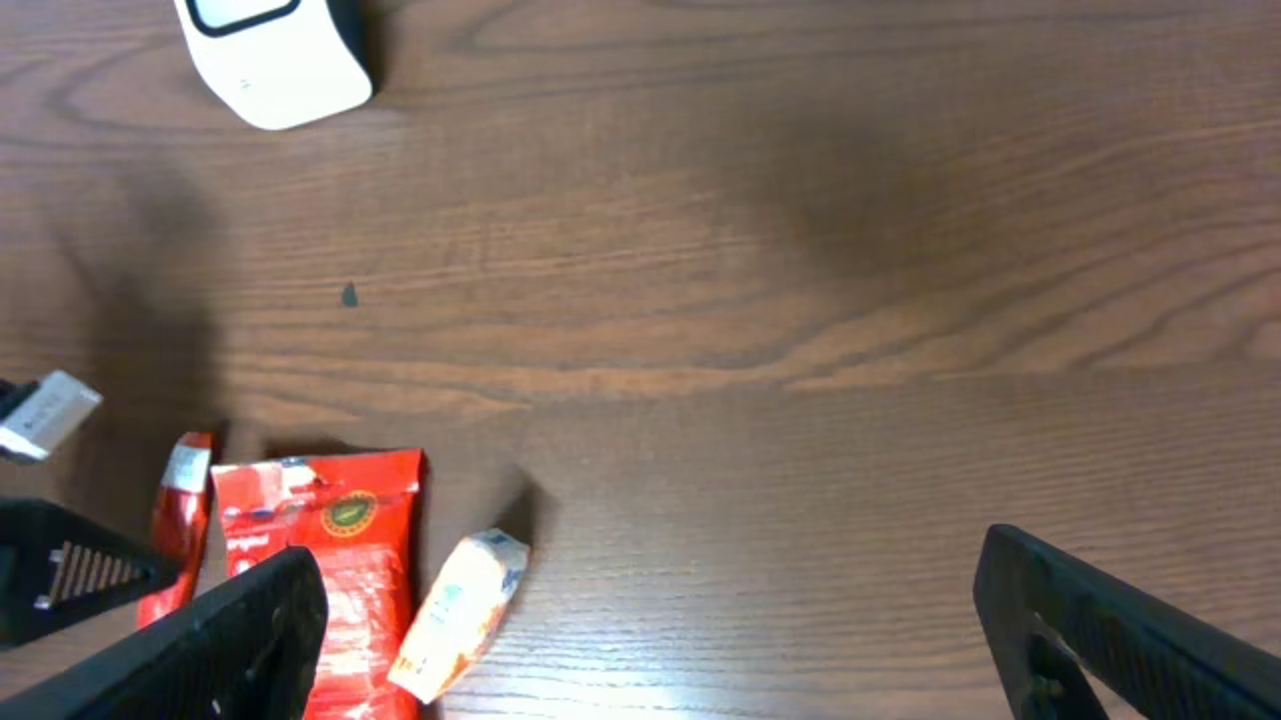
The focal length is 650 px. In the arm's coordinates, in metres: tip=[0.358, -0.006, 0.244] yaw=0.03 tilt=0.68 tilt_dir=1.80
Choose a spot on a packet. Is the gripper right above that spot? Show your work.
Packet: at (323, 503)
Spot straight below the gripper: (712, 538)
Gap right in the picture: about -0.207 m
Gap up in the picture: about 0.016 m
Picture right, in the arm's axes = (cos(yaw), sin(yaw)) = (cos(0.03), sin(0.03)) = (1.000, 0.030)
Picture up, in the arm's axes = (-sin(yaw), cos(yaw)) = (-0.030, 1.000)
Move = gap right * picture right + gap up * picture up = -0.207 * (1.000, 0.030) + 0.016 * (-0.030, 1.000) = (-0.207, 0.010) m
New position = tip + move = (0.358, -0.006) + (-0.207, 0.010) = (0.151, 0.004) m
Distance to move = sqrt((-0.207)^2 + 0.010^2) = 0.207 m
Lined up (within 0.02 m)? 0.207 >= 0.02, so no
